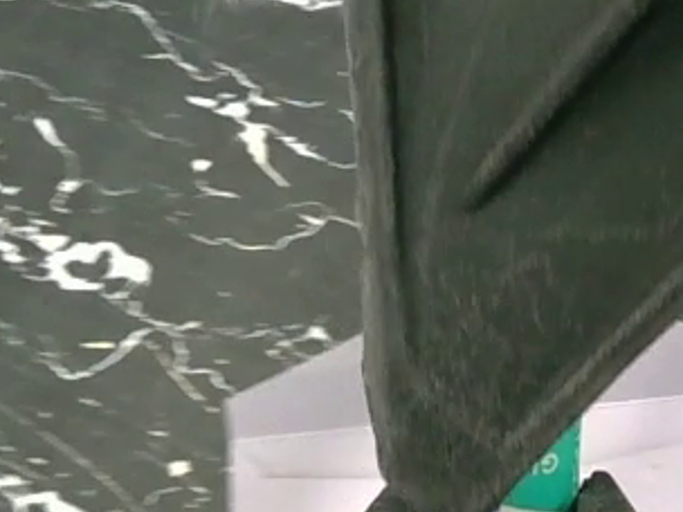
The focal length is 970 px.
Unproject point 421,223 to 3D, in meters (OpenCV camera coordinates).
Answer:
(0.008, -0.003, 0.100)

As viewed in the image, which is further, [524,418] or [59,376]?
[59,376]

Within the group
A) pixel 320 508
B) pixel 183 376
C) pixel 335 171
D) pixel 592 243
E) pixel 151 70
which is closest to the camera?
pixel 592 243

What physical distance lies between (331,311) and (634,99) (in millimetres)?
324

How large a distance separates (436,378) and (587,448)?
0.29 metres

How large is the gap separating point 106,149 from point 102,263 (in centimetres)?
5.6

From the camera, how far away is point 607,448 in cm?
36.7

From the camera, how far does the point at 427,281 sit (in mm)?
100

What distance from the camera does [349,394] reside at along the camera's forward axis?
0.39 m

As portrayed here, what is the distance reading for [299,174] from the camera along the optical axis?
44.5 centimetres

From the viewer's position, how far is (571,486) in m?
0.13

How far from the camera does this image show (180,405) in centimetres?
40.6

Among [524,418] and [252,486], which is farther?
[252,486]

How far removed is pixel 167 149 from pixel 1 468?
0.502 feet

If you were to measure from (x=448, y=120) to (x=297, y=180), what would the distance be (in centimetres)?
34.7

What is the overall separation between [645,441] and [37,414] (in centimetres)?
24.5

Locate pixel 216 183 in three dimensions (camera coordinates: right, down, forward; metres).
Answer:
(-0.052, -0.031, 0.449)

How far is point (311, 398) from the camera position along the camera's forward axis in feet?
1.30

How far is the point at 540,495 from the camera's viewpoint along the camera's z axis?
12.4cm

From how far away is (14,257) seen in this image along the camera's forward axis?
44.9 centimetres

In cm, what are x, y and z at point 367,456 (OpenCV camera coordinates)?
(1.1, 7.9, 38.1)

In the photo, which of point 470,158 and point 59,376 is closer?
point 470,158

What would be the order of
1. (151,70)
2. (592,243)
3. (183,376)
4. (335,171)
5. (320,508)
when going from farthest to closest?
1. (151,70)
2. (335,171)
3. (183,376)
4. (320,508)
5. (592,243)
